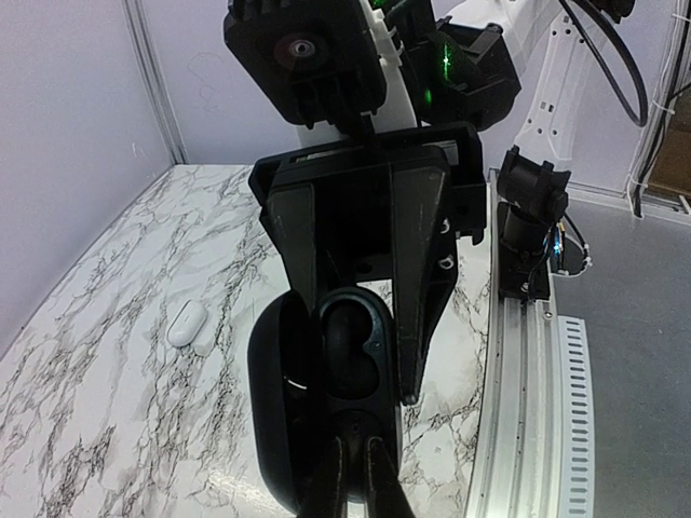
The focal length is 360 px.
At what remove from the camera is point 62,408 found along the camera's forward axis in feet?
1.142

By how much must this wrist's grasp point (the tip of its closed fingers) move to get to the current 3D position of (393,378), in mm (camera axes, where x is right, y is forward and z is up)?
(11, 6, 22)

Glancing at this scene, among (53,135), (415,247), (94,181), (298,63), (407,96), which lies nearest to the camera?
(298,63)

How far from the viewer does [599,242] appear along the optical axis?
48.2cm

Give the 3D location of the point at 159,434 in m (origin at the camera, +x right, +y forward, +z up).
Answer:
(-0.210, 0.330, -0.183)

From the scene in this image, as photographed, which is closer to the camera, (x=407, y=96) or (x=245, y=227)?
(x=407, y=96)

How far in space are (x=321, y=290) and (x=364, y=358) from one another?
30mm

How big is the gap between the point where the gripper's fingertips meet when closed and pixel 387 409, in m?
0.016

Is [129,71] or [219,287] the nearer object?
[219,287]

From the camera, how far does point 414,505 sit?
271mm

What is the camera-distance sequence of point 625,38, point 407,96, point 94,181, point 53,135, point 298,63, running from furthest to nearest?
point 94,181 → point 53,135 → point 625,38 → point 407,96 → point 298,63

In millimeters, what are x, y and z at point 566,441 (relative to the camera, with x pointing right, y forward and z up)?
(214, 292, -175)

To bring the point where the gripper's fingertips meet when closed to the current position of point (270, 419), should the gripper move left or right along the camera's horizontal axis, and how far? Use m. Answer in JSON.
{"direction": "left", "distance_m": 0.022}

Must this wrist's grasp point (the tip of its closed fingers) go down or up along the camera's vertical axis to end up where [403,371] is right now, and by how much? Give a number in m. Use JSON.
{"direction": "up", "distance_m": 0.022}

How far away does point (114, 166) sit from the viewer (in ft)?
2.110

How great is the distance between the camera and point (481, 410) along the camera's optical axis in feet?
1.092

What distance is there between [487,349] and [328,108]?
0.345 meters

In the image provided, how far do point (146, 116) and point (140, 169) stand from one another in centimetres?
12.6

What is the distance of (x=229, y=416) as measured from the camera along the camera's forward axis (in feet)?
1.136

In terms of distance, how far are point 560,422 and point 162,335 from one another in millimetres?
482

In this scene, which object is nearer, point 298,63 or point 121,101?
point 298,63

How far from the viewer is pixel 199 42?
0.610 metres

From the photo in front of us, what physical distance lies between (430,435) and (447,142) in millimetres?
278

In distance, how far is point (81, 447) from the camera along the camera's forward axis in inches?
12.30

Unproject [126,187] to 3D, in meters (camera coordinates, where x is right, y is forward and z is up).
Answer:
(-0.498, 0.689, 0.175)

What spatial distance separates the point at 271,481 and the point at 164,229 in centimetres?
61.5

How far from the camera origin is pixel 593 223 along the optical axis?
51.3 centimetres
